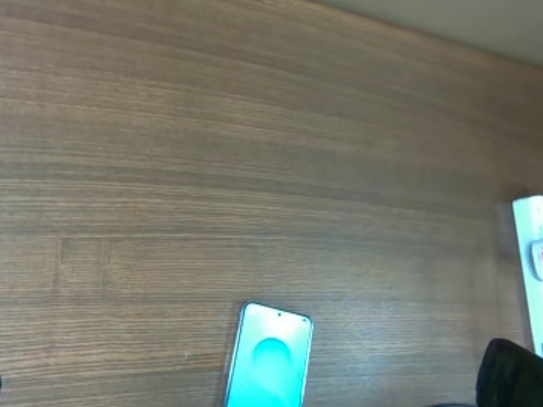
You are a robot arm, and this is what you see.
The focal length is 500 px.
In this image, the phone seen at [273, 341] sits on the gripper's right.
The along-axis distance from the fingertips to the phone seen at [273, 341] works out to 255 mm.
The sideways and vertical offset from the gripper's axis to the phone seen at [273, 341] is 24 mm right and 235 mm down.
